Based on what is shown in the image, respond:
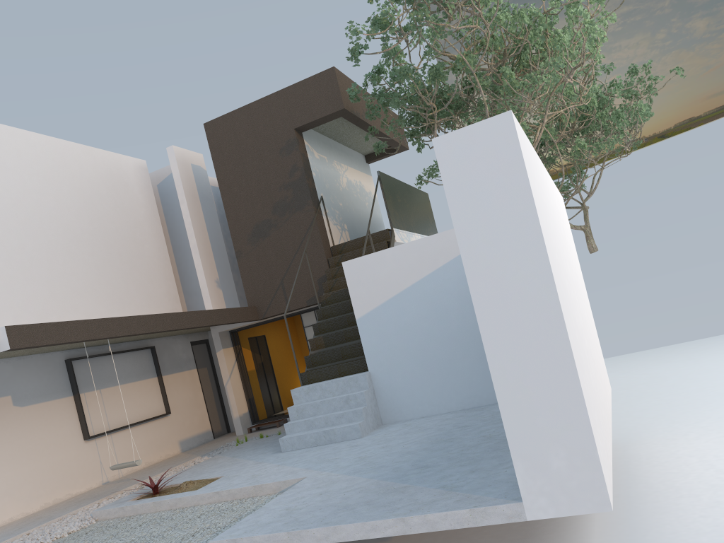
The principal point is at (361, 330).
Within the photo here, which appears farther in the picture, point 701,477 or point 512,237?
point 701,477

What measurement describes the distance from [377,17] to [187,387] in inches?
306

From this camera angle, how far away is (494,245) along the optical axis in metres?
3.67

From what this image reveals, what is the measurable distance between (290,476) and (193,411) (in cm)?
637

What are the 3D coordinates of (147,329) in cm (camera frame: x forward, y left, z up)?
(867, 298, 2)

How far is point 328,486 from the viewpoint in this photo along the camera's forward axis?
5462 mm

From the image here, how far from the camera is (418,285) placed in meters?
8.02

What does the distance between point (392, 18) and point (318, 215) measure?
441 cm

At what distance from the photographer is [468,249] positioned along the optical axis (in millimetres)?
3727

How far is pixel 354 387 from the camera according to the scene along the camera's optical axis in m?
8.29

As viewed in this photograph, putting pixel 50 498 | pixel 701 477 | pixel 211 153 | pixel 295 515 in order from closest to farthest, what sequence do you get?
1. pixel 295 515
2. pixel 701 477
3. pixel 50 498
4. pixel 211 153

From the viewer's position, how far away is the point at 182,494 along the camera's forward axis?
684 cm

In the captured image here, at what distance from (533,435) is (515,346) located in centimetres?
54

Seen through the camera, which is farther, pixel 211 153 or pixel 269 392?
pixel 269 392

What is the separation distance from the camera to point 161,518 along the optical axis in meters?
6.40

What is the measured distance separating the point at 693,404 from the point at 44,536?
8.19 m

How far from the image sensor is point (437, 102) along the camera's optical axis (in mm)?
10079

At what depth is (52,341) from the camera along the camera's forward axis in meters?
7.19

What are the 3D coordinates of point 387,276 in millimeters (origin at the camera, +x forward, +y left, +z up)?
(8174, -329, 703)

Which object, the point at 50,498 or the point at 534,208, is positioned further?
the point at 50,498

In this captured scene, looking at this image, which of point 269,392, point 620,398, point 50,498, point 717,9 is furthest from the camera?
point 717,9

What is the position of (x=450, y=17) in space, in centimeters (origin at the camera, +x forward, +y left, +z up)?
(765, -109, 384)

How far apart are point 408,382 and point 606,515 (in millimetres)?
3383
